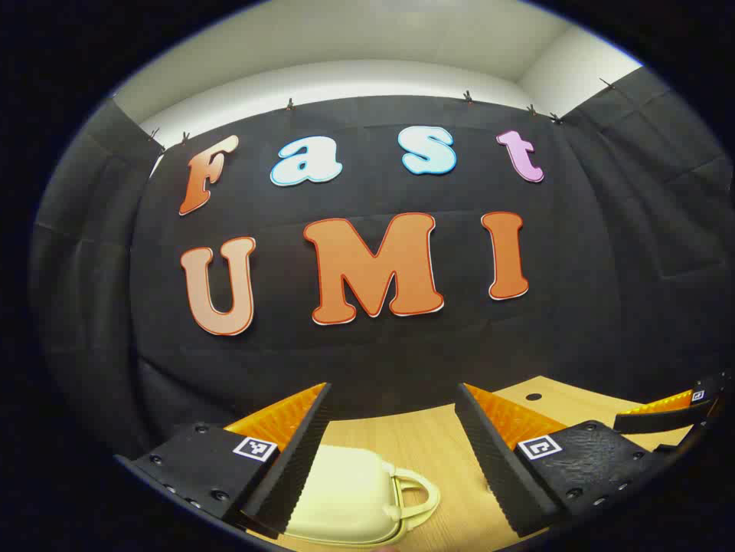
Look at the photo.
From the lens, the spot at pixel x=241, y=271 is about 25.7 in away.
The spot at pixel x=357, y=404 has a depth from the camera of 25.6 in.
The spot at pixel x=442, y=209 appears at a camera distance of 25.9 in.
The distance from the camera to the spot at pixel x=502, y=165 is 25.7 in.
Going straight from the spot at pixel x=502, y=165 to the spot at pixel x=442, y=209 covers 12.2 in.
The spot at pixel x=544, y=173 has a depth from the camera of 24.9 in.
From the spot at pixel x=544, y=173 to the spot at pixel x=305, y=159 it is 32.1 in.
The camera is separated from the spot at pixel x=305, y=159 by 25.8 in.
